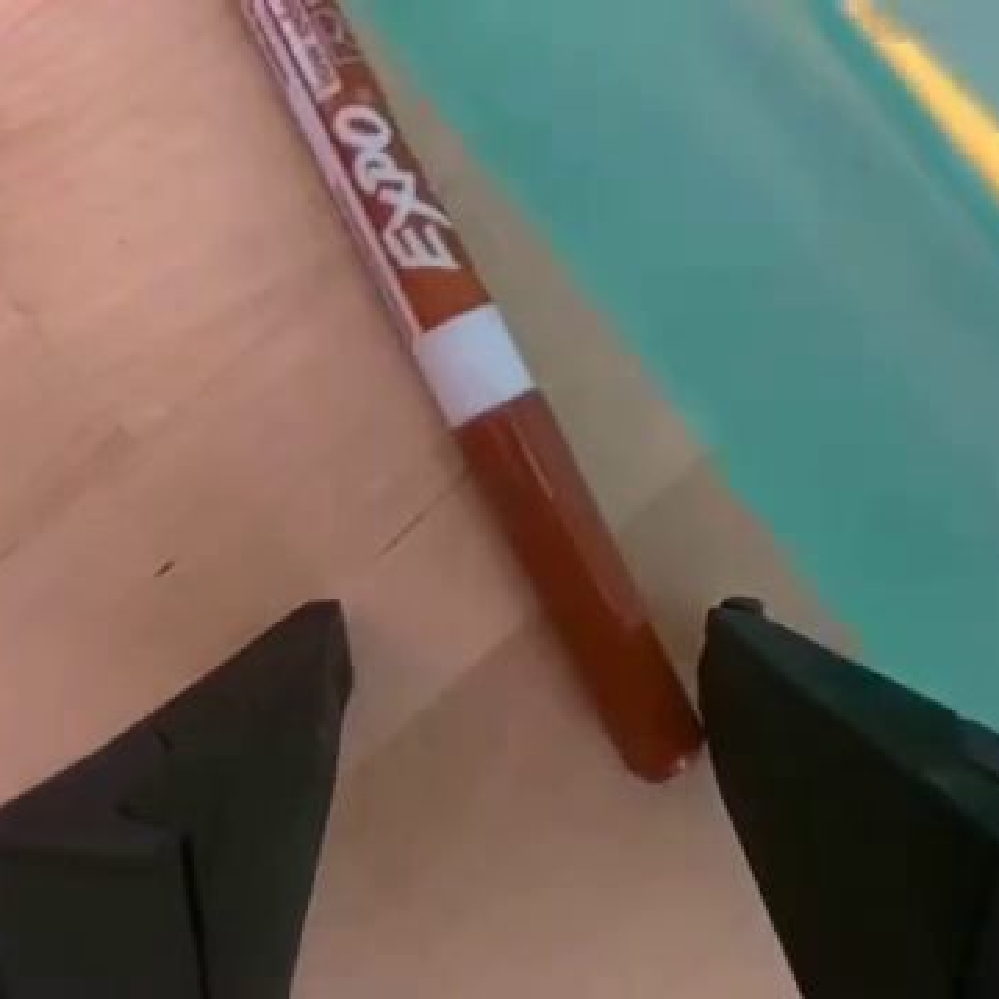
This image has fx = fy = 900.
The length of the brown-red cap at pixel (489,425) is what?
[a] 1 cm
[b] 2 cm
[c] 5 cm
-> c
Need depth of the red-capped marker at pixel (462,362) from the camera.
[a] 10 cm
[b] 18 cm
-> a
